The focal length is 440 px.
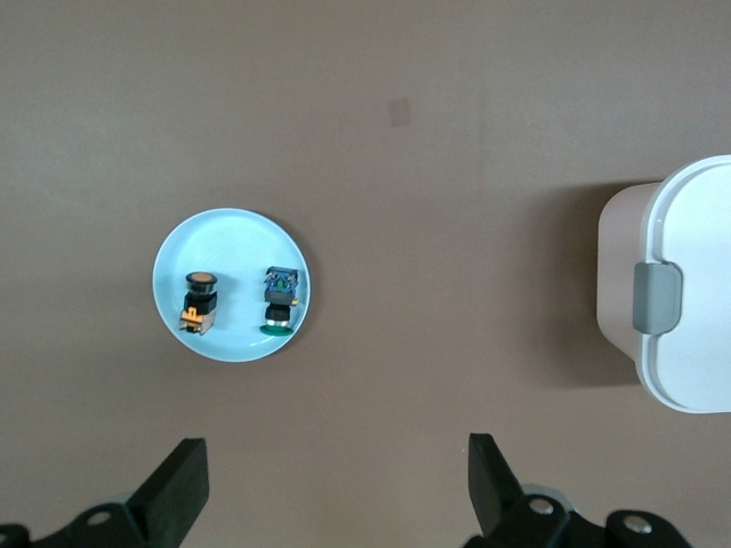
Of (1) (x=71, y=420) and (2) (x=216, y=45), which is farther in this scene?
(1) (x=71, y=420)

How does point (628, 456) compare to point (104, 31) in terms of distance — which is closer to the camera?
point (104, 31)

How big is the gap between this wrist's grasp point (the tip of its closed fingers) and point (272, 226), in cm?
38.4

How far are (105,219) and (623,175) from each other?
24.24 inches

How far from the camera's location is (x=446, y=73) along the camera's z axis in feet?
1.628

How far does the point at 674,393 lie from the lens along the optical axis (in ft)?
1.319

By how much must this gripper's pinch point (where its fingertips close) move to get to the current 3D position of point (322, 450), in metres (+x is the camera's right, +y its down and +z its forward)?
(-0.051, 0.162, 0.414)

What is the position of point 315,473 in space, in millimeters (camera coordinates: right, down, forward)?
(-71, 257, 584)

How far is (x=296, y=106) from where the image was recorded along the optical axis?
1.646 feet

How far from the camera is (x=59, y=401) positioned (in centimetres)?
56.4

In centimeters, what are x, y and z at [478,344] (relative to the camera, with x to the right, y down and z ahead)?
(13.6, 8.1, 55.3)

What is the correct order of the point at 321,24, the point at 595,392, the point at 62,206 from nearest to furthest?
the point at 321,24 < the point at 62,206 < the point at 595,392

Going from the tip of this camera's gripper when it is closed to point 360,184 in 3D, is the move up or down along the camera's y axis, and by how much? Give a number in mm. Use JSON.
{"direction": "up", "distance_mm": 173}

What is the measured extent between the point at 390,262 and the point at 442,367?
15.0 centimetres

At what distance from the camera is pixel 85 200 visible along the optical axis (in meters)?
0.520

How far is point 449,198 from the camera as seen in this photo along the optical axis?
0.521 metres

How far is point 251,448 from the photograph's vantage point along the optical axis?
577mm

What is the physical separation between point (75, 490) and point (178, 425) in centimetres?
17.2

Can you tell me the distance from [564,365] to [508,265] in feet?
0.495

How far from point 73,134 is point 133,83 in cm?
9.2

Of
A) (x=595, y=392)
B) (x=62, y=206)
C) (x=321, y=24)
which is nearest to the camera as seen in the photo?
(x=321, y=24)

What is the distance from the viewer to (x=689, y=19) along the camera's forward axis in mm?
488

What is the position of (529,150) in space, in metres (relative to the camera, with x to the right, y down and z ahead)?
(0.186, -0.150, 0.512)

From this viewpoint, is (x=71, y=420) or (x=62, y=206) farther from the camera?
(x=71, y=420)

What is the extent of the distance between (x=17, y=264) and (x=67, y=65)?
0.795 ft

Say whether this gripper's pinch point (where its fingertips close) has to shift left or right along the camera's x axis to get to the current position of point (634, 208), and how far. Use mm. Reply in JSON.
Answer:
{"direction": "right", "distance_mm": 264}

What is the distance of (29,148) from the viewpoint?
20.02 inches
